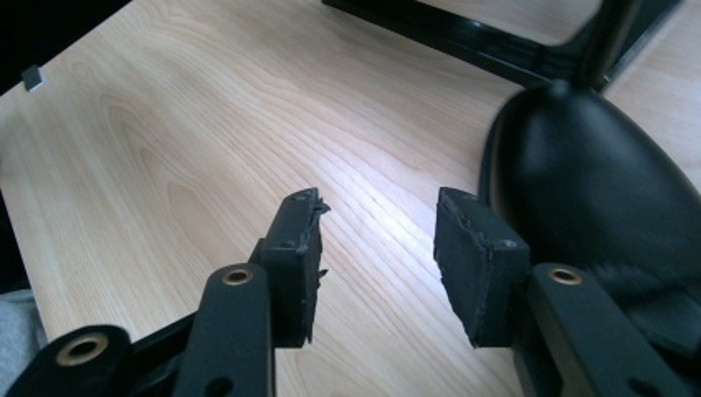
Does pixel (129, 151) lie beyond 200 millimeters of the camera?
yes
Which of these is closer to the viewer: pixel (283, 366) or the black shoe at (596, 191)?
the black shoe at (596, 191)
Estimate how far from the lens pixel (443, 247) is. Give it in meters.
about 0.096 meters
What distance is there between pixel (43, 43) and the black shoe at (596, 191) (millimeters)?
about 640 millimeters
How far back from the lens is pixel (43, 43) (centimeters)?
about 47.7 centimeters
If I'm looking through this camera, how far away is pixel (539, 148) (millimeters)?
about 166 millimeters
